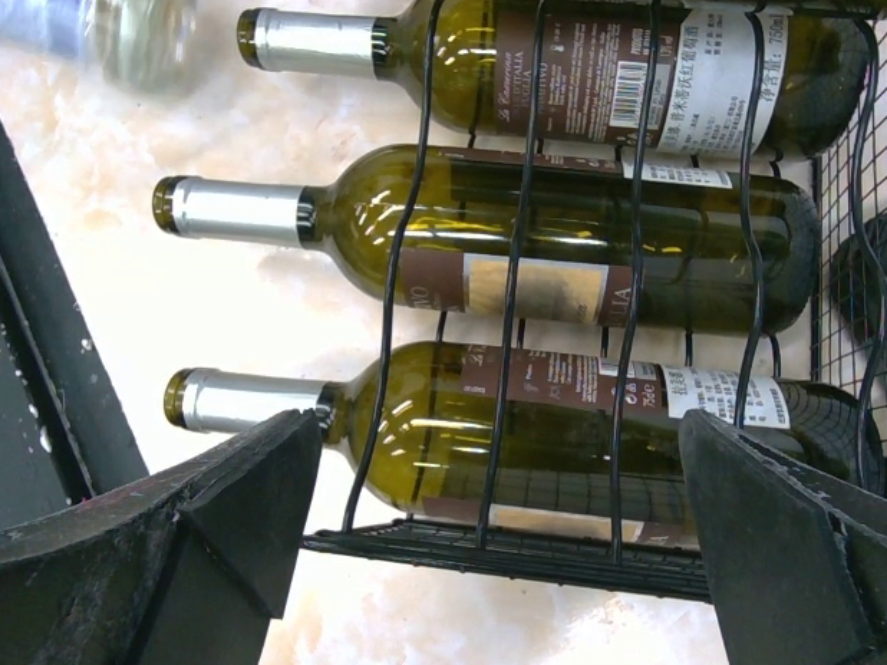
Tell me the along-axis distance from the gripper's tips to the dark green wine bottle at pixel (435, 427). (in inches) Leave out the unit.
2.1
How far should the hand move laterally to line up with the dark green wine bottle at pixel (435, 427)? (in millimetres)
25 left
